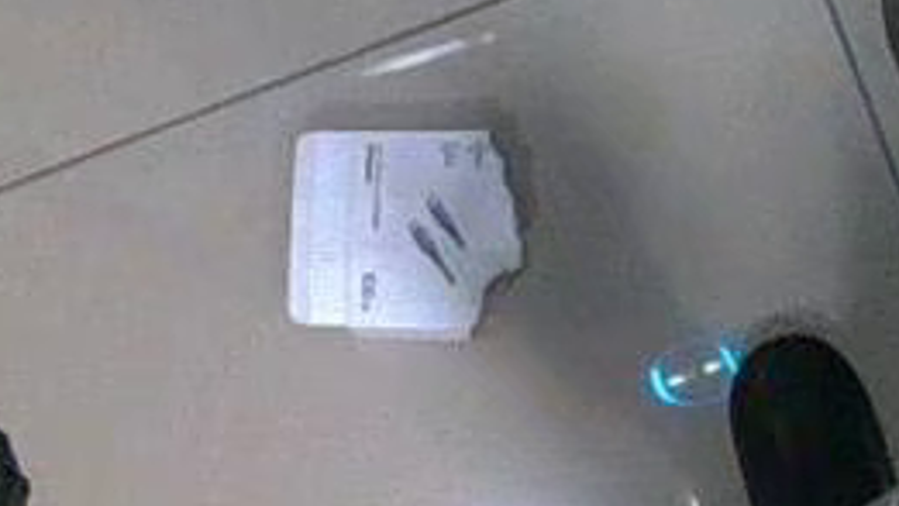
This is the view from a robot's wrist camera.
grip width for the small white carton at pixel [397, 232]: 11 cm.
